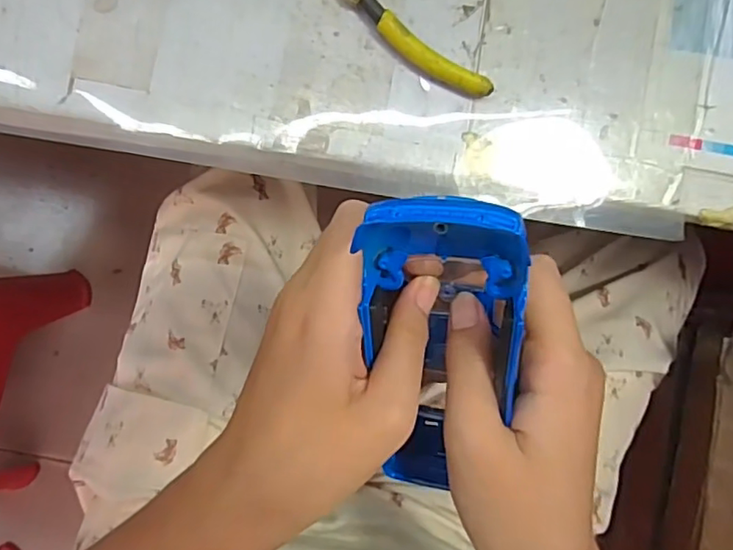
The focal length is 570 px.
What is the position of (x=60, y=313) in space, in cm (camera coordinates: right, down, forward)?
(-51.2, 6.3, 93.0)

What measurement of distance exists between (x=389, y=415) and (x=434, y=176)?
120mm

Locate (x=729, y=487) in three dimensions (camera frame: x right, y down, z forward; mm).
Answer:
(261, 151, 456)

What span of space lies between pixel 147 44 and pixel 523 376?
8.73 inches

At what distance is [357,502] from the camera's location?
41.9cm

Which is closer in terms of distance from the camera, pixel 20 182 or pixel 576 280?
pixel 576 280

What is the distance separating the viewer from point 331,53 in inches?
10.38

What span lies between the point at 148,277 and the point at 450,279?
13.58 inches

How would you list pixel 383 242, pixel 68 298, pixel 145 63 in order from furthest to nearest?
1. pixel 68 298
2. pixel 145 63
3. pixel 383 242

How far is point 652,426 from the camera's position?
610mm

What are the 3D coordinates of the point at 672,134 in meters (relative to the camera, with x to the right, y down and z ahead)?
(0.140, -0.066, 0.273)

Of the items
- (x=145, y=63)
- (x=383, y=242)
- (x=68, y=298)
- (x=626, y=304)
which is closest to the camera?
(x=383, y=242)

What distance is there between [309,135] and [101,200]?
87.5cm

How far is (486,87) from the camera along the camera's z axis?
0.258 m

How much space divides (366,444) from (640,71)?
0.212 meters

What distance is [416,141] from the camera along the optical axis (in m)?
0.267

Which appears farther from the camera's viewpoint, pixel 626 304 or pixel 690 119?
pixel 626 304

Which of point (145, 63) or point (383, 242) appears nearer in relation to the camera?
point (383, 242)

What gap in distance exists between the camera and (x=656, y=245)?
0.550m

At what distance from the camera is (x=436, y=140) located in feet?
0.878

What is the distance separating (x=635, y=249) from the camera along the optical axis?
55.5cm

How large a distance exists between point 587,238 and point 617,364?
13.6cm

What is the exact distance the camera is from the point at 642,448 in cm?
61.6
